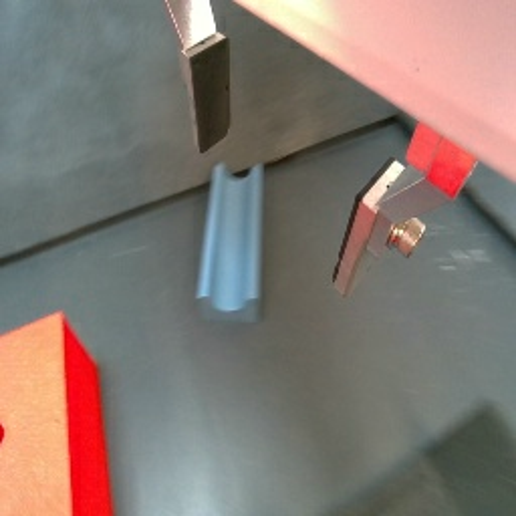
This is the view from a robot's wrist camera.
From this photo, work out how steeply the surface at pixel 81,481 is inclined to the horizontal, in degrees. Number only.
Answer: 90
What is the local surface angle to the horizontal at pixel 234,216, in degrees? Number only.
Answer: 13
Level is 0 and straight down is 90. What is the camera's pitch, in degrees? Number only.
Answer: 51
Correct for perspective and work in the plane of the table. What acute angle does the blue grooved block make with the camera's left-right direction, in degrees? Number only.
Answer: 88
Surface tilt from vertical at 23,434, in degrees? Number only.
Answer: 89
